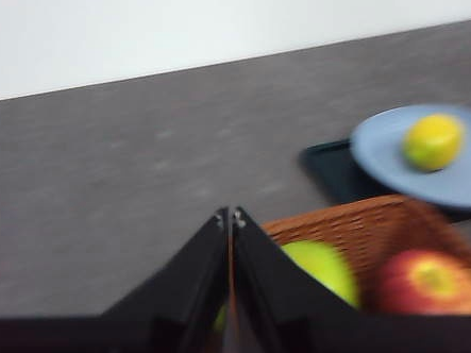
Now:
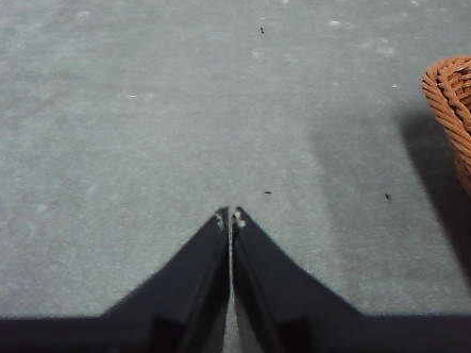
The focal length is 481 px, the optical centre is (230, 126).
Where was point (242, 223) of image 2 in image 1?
on the gripper
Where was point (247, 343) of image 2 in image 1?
on the gripper
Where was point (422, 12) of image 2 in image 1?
[228, 143]
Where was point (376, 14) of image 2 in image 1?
[193, 150]
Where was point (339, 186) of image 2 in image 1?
hidden
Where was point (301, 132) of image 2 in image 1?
hidden
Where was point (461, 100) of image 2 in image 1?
hidden
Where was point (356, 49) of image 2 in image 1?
[178, 194]
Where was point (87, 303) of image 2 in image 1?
out of view
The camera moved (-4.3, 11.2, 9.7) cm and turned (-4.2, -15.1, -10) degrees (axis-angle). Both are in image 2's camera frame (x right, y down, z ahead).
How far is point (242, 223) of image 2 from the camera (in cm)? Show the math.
Same point in image 1: it moves with the camera, so can't triangulate
Depth by eye ≈ 11.9 cm
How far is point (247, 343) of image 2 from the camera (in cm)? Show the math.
Same point in image 1: it moves with the camera, so can't triangulate
Depth by eye ≈ 10.4 cm
